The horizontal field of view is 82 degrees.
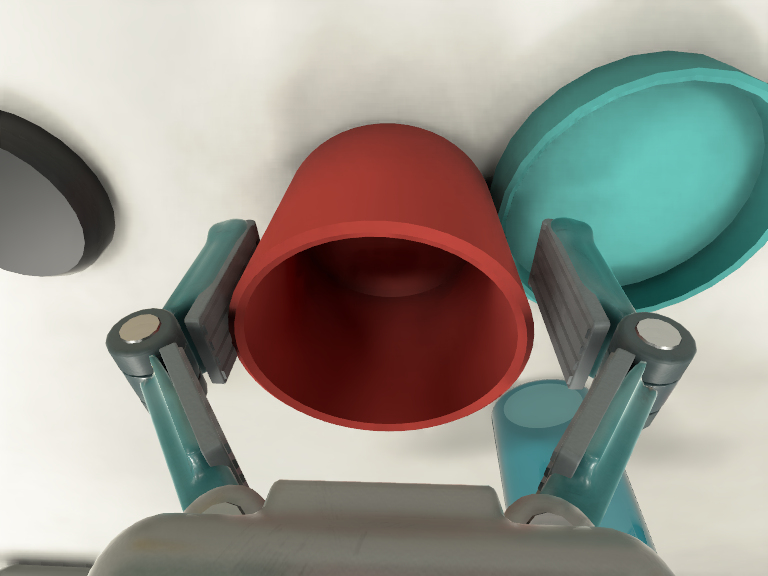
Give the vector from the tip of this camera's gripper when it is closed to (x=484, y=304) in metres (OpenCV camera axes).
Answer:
(0.030, 0.014, 0.010)

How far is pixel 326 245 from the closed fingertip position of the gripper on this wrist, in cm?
4.2

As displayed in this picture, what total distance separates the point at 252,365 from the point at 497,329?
7.2cm

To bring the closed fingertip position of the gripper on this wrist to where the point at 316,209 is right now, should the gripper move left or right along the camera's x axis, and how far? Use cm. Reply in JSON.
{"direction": "left", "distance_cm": 1.9}

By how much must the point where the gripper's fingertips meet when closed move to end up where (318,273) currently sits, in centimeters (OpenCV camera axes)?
(-3.0, 0.3, 3.8)

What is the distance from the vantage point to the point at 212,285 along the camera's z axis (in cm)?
11.0

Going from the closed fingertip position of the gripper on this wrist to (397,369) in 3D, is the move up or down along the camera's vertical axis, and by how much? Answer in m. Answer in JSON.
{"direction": "down", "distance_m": 0.038}

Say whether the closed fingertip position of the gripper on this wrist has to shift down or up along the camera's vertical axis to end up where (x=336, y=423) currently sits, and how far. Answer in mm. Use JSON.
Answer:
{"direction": "down", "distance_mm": 52}

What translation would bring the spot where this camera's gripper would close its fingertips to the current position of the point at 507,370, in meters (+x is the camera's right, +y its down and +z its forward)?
(0.030, 0.032, -0.015)

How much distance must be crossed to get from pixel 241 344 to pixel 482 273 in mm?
84

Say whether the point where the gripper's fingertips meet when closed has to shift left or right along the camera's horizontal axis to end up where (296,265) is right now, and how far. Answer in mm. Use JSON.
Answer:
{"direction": "left", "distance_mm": 36}

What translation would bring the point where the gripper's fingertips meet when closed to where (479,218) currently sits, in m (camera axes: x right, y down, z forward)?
(0.020, -0.008, -0.027)

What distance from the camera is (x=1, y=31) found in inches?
5.15

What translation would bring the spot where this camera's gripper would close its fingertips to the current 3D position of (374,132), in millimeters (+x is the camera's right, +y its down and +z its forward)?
(-7, -38, -3)

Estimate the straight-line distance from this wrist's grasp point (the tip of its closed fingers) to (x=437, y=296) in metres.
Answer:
0.04

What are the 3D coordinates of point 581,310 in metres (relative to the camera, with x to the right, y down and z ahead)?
(0.046, 0.005, 0.102)

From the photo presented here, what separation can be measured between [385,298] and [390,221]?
0.09 m

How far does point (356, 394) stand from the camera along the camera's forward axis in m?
0.15

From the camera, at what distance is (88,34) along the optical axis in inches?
5.13

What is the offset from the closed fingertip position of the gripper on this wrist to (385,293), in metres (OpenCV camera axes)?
(-0.003, 0.011, 0.047)
